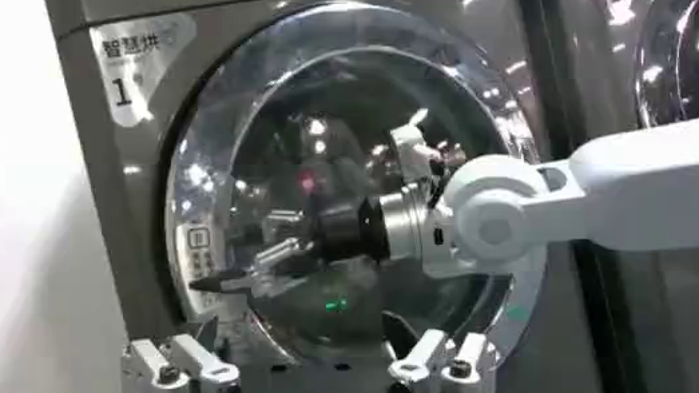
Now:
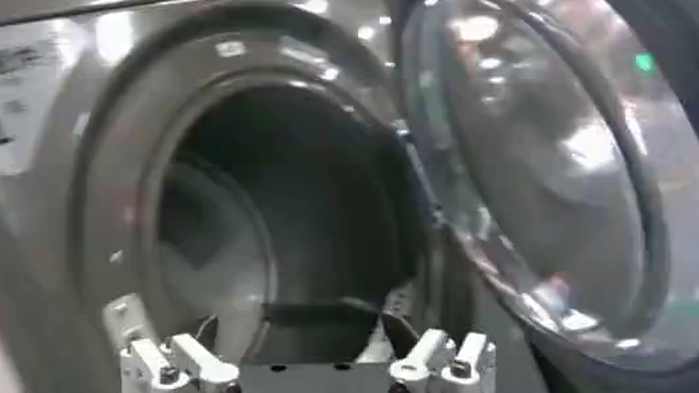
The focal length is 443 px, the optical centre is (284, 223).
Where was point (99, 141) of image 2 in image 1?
[192, 109]
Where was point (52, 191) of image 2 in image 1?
[152, 143]
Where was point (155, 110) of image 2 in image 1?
[240, 88]
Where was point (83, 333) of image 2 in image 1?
[154, 247]
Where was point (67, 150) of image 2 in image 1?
[167, 113]
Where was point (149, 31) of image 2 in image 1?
[247, 22]
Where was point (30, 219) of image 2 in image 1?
[134, 160]
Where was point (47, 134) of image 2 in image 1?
[155, 100]
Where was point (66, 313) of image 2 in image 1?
[145, 230]
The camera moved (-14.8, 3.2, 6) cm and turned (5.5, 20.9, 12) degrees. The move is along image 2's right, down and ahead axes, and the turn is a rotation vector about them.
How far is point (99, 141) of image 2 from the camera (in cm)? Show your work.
In image 1: (192, 109)
Lens distortion: small
Corrected for the turn = (192, 109) rotated by (-5.5, -20.9, -12) degrees = (-17, 182)
Parallax in x = -17 - 99 = -116 px
Pixels from centre = -17 - 284 = -301 px
Depth = (focal length · move right - pixels from centre · move ahead) / parallax = (443 · (-14.8) - (-301) · 6) / (-116) = (-6556.4 - (-1806)) / (-116) = -4750.4 / (-116) = 41.0 cm
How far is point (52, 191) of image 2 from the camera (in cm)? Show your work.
In image 1: (152, 143)
Lens distortion: small
Corrected for the turn = (152, 143) rotated by (-5.5, -20.9, -12) degrees = (-65, 228)
Parallax in x = -65 - 52 = -117 px
Pixels from centre = -65 - 284 = -349 px
Depth = (focal length · move right - pixels from centre · move ahead) / parallax = (443 · (-14.8) - (-349) · 6) / (-117) = (-6556.4 - (-2094)) / (-117) = -4462.4 / (-117) = 38.1 cm
